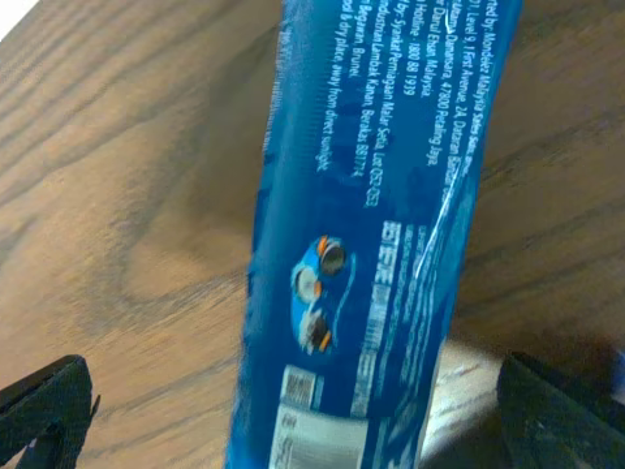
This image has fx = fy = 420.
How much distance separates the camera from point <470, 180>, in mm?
Roughly 78 millimetres.

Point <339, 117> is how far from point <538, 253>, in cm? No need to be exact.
Roughly 6 centimetres.

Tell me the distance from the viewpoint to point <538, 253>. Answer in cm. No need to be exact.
Roughly 10 centimetres.

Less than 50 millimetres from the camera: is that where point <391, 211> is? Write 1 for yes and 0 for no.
0

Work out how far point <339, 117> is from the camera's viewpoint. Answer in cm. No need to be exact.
Roughly 7 centimetres.

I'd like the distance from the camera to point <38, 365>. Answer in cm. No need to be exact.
Roughly 15 centimetres.

